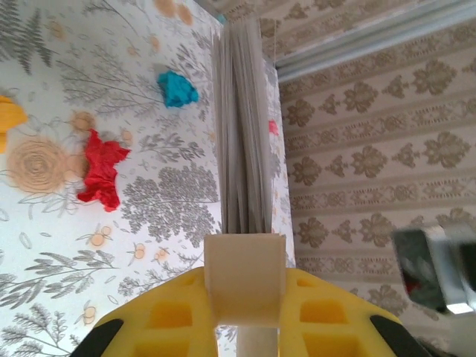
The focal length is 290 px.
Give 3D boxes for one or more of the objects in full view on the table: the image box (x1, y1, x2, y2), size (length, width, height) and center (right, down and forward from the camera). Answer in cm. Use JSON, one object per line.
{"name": "red crumpled paper", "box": [77, 129, 131, 212], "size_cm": [6.1, 3.8, 2.3], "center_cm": [-12.3, -0.4, 25.4]}

